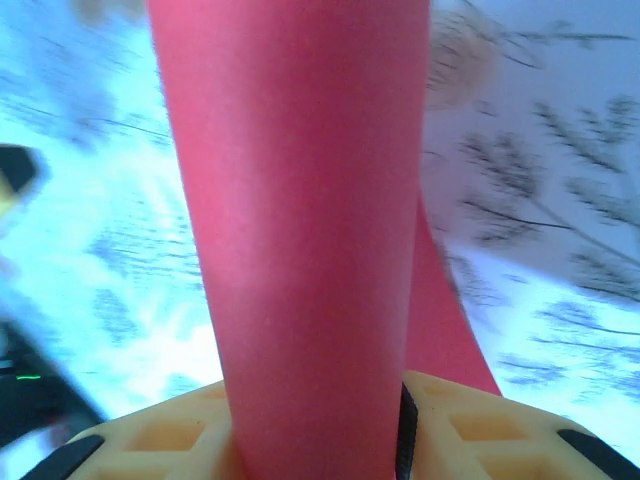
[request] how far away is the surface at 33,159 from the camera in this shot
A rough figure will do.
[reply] about 178 millimeters
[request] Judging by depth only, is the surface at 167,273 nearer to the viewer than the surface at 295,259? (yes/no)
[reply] no
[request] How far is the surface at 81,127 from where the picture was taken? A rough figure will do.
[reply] about 233 millimeters
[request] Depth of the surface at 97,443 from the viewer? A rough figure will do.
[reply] about 61 millimeters
